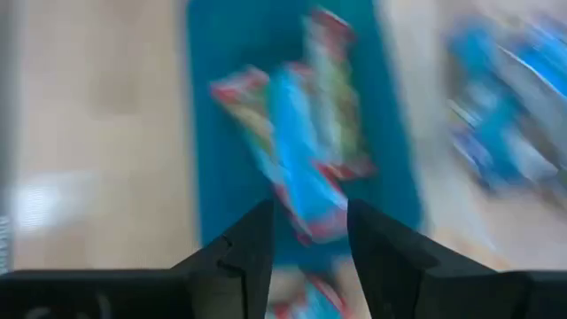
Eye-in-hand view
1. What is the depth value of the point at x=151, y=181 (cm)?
24.4 cm
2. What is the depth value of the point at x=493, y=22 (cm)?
23.3 cm
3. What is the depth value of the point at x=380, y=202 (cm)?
21.4 cm
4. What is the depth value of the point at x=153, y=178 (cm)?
24.4 cm
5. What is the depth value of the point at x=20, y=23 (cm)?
28.4 cm
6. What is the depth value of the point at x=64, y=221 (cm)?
24.6 cm
